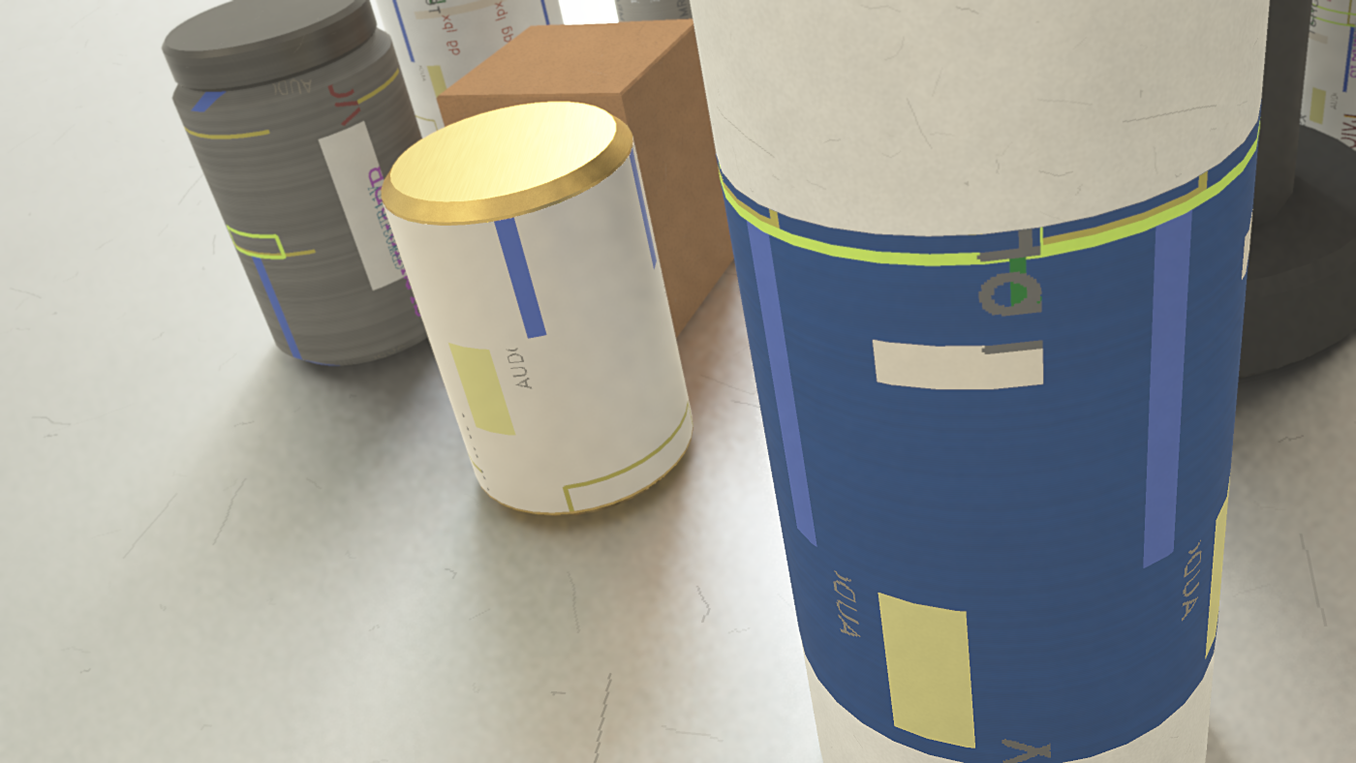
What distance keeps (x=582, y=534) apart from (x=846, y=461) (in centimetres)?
18.3

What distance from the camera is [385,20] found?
0.582 meters

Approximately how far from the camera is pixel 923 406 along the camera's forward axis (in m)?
0.194

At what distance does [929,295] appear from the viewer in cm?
18.2

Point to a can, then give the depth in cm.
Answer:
[544,303], 34.3 cm

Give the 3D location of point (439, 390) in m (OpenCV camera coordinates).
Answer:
(-0.089, 0.003, 0.465)

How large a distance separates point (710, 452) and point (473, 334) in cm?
9.3

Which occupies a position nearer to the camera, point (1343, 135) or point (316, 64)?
point (316, 64)

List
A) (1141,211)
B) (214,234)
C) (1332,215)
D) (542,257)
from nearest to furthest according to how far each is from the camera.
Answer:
(1141,211) < (542,257) < (1332,215) < (214,234)

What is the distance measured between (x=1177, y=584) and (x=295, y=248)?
341mm

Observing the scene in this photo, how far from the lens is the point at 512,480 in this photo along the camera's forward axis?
382mm

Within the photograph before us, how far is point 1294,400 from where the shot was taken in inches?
14.68

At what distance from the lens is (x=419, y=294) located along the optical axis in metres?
0.358

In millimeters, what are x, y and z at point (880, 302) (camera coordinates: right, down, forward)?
(30, -12, 186)

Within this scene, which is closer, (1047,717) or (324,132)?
(1047,717)

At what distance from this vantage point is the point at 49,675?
370 millimetres

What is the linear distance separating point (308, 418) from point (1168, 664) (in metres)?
0.330

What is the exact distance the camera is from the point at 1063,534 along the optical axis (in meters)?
0.204
